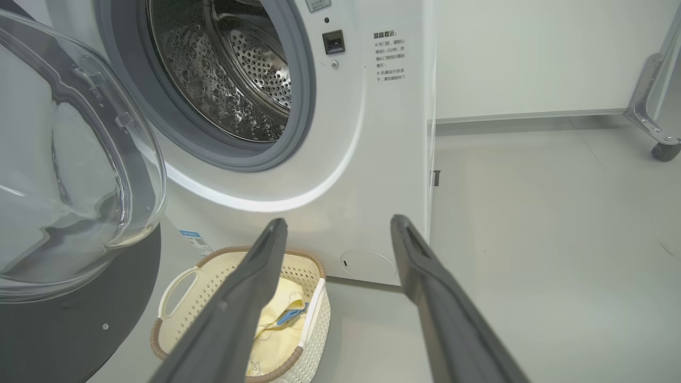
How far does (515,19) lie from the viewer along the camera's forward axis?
2.181ft

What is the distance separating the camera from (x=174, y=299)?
45.9 cm

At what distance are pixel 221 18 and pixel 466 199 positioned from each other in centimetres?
72.7

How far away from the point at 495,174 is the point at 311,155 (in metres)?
0.59

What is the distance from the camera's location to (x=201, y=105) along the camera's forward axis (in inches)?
18.88

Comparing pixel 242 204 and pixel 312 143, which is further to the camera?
pixel 242 204

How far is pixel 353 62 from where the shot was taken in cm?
27.3

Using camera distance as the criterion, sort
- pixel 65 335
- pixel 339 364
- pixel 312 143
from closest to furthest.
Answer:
pixel 65 335
pixel 312 143
pixel 339 364

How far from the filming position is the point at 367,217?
1.311ft

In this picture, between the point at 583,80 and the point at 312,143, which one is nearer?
the point at 312,143

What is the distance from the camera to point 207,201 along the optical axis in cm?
50.3

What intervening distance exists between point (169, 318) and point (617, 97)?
1.21 meters

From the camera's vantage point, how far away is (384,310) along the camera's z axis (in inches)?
19.73

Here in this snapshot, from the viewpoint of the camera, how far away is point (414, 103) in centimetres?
26.8

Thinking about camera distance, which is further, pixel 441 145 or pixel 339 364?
pixel 441 145

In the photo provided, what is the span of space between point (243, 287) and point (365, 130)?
258mm

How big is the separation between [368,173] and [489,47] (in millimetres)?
652

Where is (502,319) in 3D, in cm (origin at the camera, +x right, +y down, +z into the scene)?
(28.1, 22.2, 44.3)

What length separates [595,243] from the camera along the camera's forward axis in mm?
509

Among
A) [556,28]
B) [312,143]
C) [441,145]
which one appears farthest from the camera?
[441,145]

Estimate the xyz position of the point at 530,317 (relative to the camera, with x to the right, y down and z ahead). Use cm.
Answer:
(32.5, 21.6, 43.6)

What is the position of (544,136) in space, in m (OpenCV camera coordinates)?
(0.646, -0.166, 0.812)

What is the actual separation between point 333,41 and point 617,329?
1.942ft
